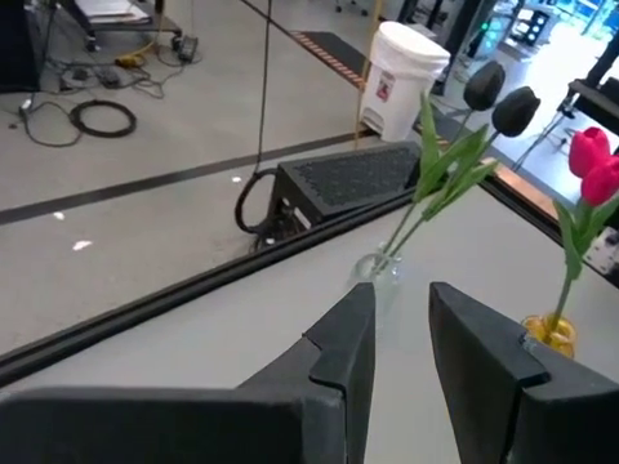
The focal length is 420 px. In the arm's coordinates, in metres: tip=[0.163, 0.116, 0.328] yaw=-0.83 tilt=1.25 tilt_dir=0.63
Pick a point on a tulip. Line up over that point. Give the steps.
Tulip: pixel (588, 143)
Going straight down, the gripper lands: below the image
Error right in the image ≈ 0.202 m
Error up in the image ≈ 0.261 m
Image right, in the arm's axes = (cos(yaw), sin(yaw)) = (cos(-0.83), sin(-0.83)) = (0.675, -0.738)
Image up, in the arm's axes = (-sin(yaw), cos(yaw)) = (0.738, 0.675)
Move = error right × image right + error up × image up = 0.202 × (0.675, -0.738) + 0.261 × (0.738, 0.675) = (0.329, 0.027) m
Target = tip + move = (0.163, 0.116) + (0.329, 0.027) = (0.492, 0.143) m
Distance to move = √(0.329² + 0.027²) = 0.330 m
Already lined up (within 0.02 m)? 0.330 ≥ 0.02, so no
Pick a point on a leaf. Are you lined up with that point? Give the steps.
Leaf: pixel (565, 221)
Going straight down, the gripper lands: below the image
Error right in the image ≈ 0.219 m
Error up in the image ≈ 0.243 m
Image right, in the arm's axes = (cos(yaw), sin(yaw)) = (cos(-0.83), sin(-0.83)) = (0.675, -0.738)
Image up, in the arm's axes = (-sin(yaw), cos(yaw)) = (0.738, 0.675)
Move = error right × image right + error up × image up = 0.219 × (0.675, -0.738) + 0.243 × (0.738, 0.675) = (0.327, 0.002) m
Target = tip + move = (0.163, 0.116) + (0.327, 0.002) = (0.490, 0.118) m
Distance to move = √(0.327² + 0.002²) = 0.327 m
Lined up (within 0.02 m)? 0.327 ≥ 0.02, so no
